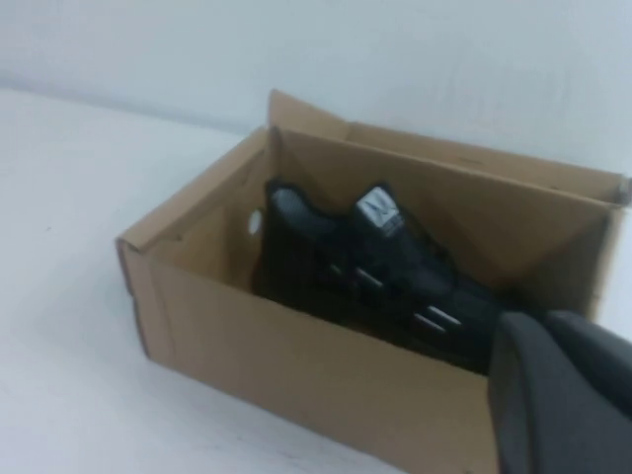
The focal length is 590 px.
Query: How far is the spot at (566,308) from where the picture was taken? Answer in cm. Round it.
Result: 52
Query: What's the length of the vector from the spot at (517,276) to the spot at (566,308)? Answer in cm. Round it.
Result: 5
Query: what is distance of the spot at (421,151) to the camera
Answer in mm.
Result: 712
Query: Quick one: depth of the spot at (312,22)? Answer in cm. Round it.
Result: 69
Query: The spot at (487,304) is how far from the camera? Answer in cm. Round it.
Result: 48
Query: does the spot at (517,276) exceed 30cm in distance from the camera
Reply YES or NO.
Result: YES.
